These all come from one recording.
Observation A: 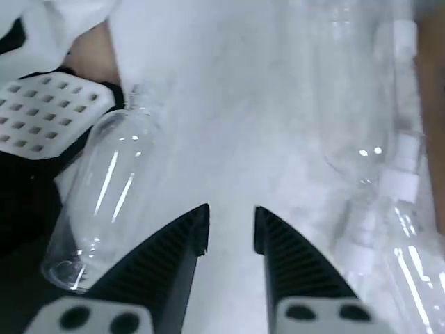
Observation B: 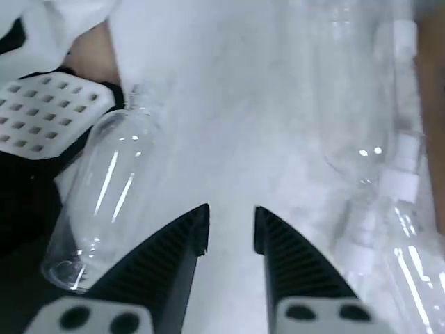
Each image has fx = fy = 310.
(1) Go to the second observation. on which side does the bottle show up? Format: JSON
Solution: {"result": "left"}
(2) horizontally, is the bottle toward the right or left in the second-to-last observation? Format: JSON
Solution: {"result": "left"}
